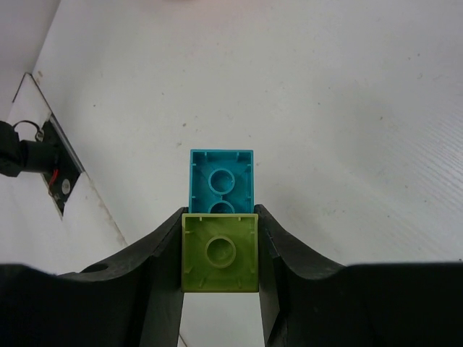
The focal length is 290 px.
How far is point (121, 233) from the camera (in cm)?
45.4
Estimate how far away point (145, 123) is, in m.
0.44
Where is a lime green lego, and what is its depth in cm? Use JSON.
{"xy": [219, 241], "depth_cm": 12.2}
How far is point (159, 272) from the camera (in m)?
0.09
